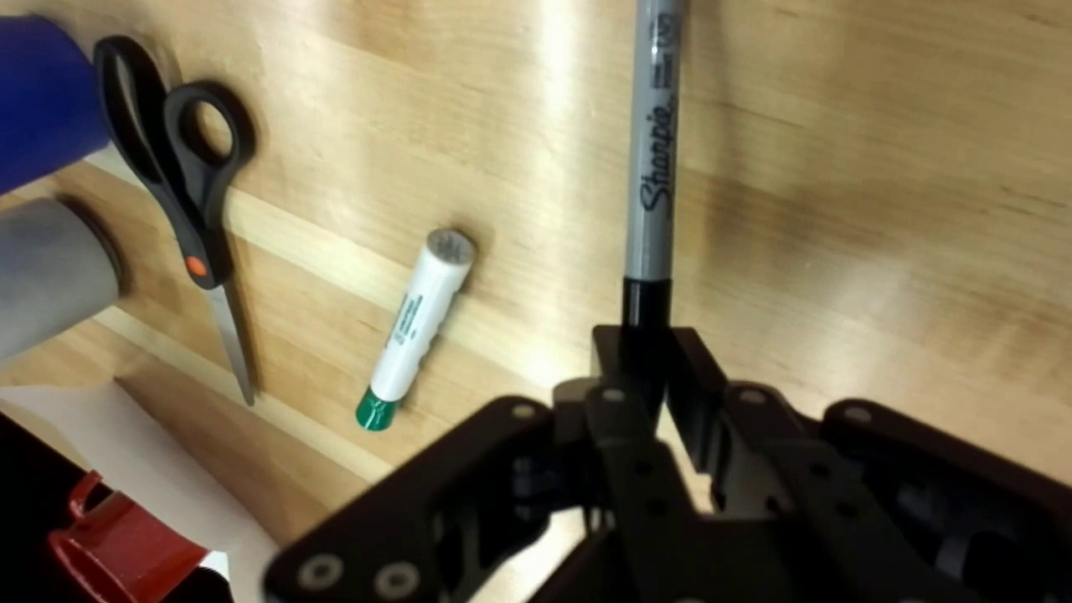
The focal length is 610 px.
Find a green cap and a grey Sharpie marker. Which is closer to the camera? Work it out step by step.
Green cap: at (373, 409), depth ~ 27.5 cm
Grey Sharpie marker: at (657, 53), depth ~ 14.3 cm
Compare the depths: 14.3 < 27.5
Answer: grey Sharpie marker
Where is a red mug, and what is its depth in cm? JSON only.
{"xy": [124, 555], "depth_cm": 40.2}
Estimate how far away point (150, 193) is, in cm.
27.4
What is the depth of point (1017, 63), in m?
0.13
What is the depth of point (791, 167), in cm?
15.8
